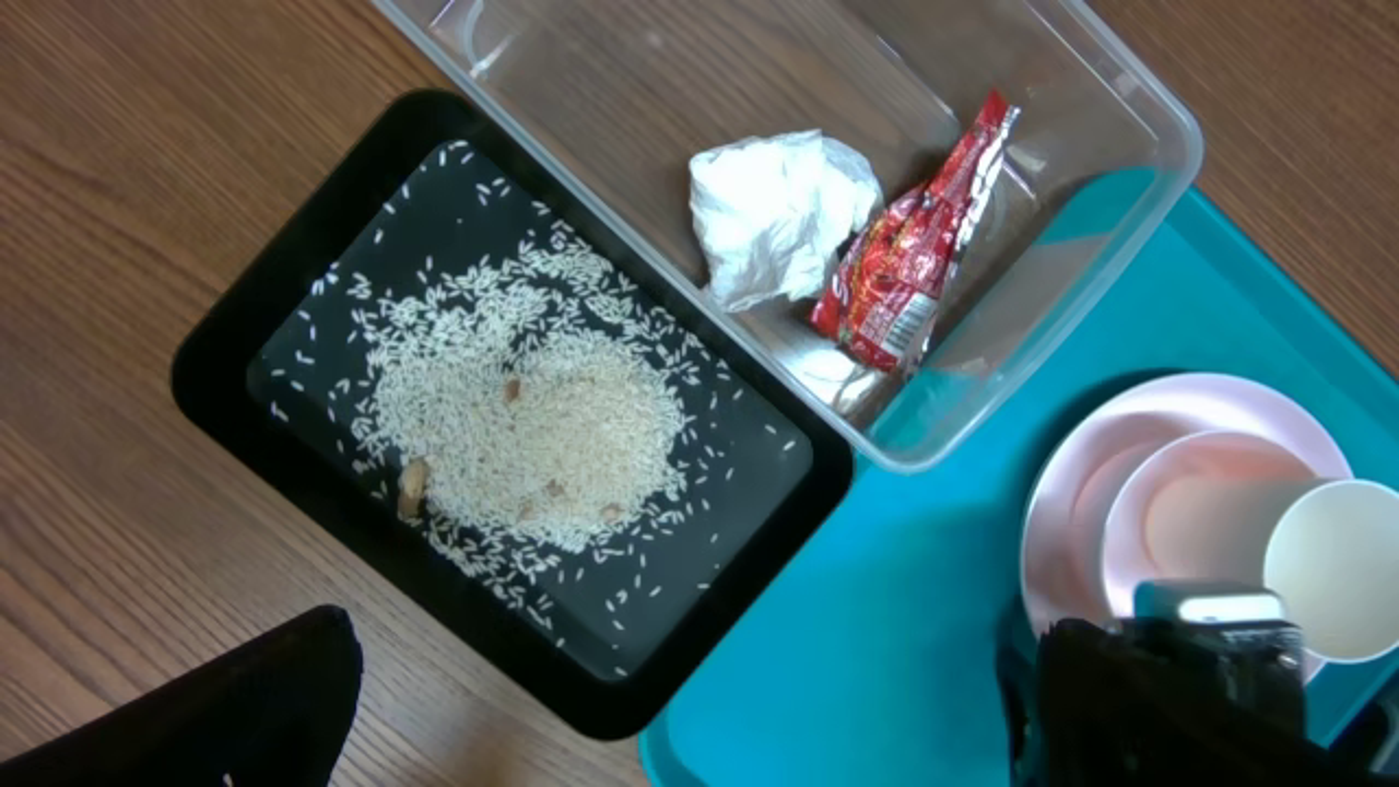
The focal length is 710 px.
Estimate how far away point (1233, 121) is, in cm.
37.5
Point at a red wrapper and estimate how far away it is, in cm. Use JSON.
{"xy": [877, 307], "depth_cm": 32.8}
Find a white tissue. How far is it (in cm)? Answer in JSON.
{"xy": [783, 189], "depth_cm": 31.0}
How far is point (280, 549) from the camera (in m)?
0.356
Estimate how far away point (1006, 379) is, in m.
0.278
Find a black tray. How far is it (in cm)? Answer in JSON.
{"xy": [604, 678], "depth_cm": 36.5}
